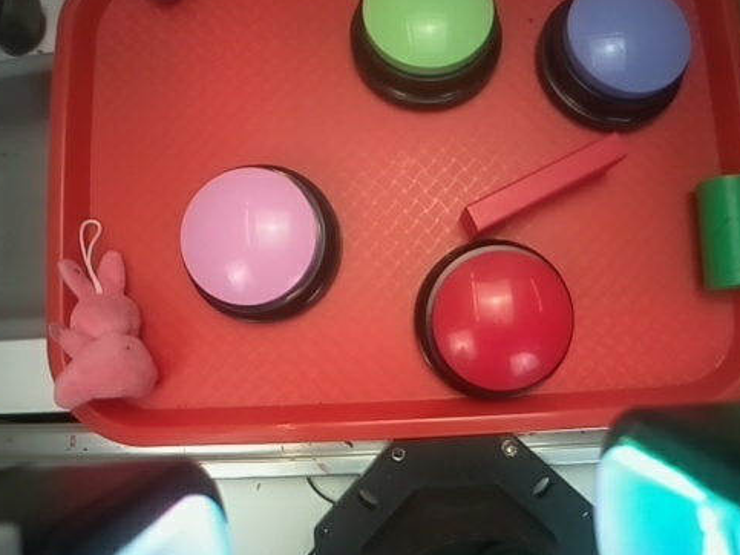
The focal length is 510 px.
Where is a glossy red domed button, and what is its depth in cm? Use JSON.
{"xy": [497, 316], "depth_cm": 25.4}
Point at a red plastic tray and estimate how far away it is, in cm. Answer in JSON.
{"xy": [383, 103], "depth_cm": 29.5}
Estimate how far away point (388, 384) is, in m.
0.288
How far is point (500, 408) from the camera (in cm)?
27.9
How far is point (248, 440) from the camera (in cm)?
27.1
